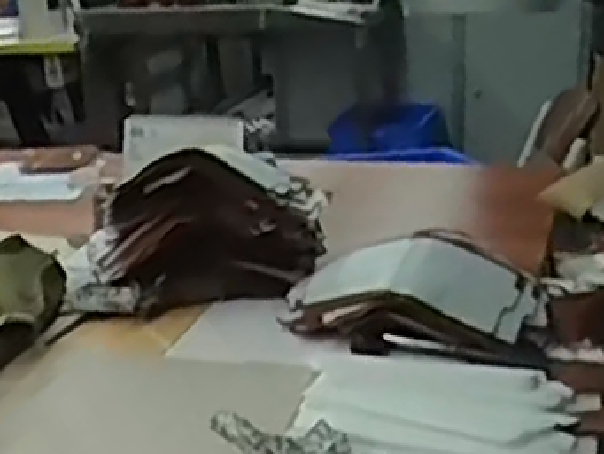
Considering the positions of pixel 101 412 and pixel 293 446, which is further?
pixel 101 412

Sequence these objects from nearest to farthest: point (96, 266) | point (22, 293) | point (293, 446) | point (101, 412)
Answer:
point (293, 446) → point (101, 412) → point (22, 293) → point (96, 266)

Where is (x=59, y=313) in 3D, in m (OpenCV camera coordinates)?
(-0.297, 0.105, 1.303)

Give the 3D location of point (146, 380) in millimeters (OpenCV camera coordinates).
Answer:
(-169, 166, 1159)

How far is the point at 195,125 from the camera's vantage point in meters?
1.547

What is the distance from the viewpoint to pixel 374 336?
1193 millimetres

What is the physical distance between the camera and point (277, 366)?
3.800ft

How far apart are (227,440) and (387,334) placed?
281 mm

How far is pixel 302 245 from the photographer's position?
4.517ft

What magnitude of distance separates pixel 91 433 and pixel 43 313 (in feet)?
0.798

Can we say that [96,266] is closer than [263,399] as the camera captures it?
No

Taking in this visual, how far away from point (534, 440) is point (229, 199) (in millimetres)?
524

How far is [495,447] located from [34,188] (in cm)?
134.9

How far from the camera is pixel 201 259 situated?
4.591 ft

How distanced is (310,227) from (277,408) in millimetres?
382

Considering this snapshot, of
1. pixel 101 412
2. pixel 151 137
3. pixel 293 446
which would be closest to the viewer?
pixel 293 446

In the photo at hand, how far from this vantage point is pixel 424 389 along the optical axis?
106.3cm

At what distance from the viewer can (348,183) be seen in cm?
188.9

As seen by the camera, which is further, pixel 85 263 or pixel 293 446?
pixel 85 263

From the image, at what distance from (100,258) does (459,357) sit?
1.652 feet

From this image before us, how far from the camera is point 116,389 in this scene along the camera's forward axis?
1.139m

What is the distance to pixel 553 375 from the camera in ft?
3.559

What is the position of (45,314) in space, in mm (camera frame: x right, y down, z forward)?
(-301, 103, 1248)
